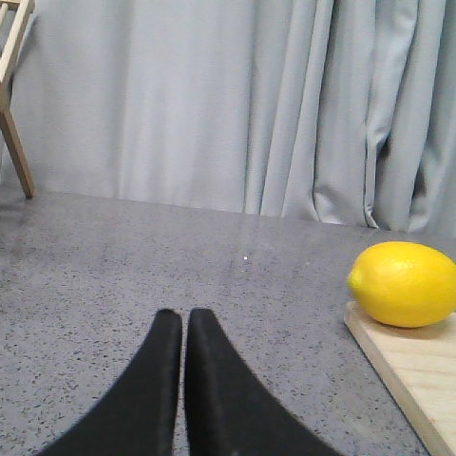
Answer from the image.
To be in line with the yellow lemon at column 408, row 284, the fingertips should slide 159 mm to the right.
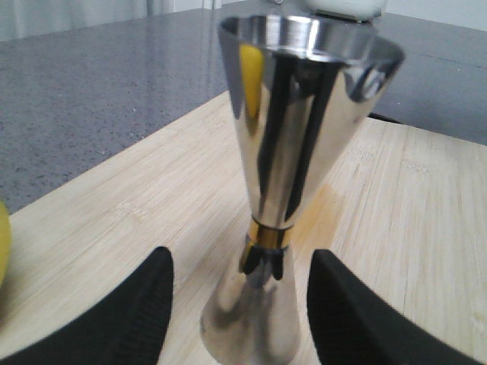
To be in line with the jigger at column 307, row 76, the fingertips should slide 13 mm to the right.
